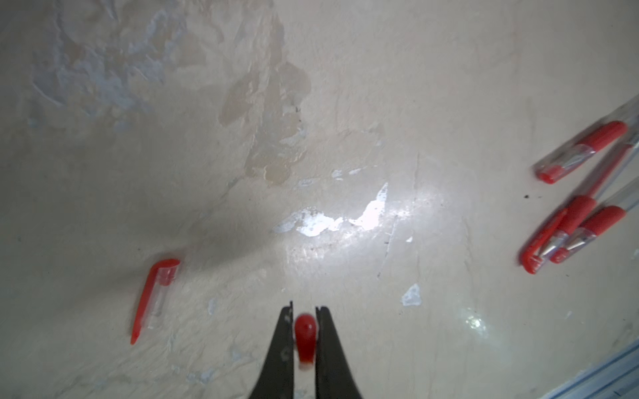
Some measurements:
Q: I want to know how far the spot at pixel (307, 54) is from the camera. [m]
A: Roughly 0.114 m from the viewpoint.
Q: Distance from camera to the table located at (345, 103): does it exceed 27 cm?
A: No.
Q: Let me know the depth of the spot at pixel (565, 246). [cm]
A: Estimated at 17.4 cm.
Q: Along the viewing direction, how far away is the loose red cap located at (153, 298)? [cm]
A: Around 12.4 cm.
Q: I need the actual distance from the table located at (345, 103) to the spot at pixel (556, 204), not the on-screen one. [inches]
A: I get 7.2 in.
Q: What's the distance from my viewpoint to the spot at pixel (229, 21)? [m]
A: The camera is 0.104 m from the spot at pixel (229, 21).
